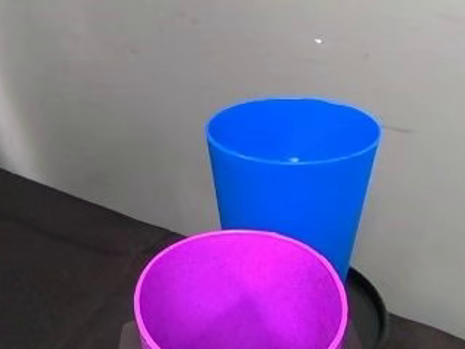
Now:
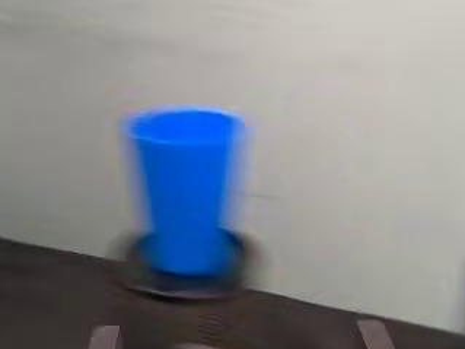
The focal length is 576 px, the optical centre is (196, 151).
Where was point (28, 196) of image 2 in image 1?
[126, 111]
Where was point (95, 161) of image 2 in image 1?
[196, 78]
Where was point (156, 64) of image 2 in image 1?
out of view
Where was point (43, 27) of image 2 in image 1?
out of view
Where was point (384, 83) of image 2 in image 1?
out of view
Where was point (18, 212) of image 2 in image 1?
[116, 126]
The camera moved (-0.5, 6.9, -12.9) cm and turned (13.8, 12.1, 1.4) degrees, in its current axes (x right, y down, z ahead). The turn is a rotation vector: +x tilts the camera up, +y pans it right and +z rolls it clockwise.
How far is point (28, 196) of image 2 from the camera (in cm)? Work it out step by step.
Same point in image 1: (126, 111)
Lens distortion: small
With the camera's turn undone = (126, 111) rotated by (-13.8, -12.1, -1.4) degrees = (-4, 256)
Disparity in y = 256 - 196 = 60 px
Pixels from centre = 256 - 151 = 105 px
Depth = (focal length * move down - pixels from centre * move ahead) / disparity = (576 * 6.9 - 105 * (-12.9)) / 60 = (3974.4 - (-1354.5)) / 60 = 5328.9 / 60 = 88.8 cm
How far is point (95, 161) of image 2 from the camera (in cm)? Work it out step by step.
Same point in image 1: (196, 78)
Lens distortion: small
With the camera's turn undone = (196, 78) rotated by (-13.8, -12.1, -1.4) degrees = (72, 219)
Disparity in y = 219 - 161 = 58 px
Pixels from centre = 219 - 151 = 68 px
Depth = (focal length * move down - pixels from centre * move ahead) / disparity = (576 * 6.9 - 68 * (-12.9)) / 58 = (3974.4 - (-877.2)) / 58 = 4851.6 / 58 = 83.6 cm
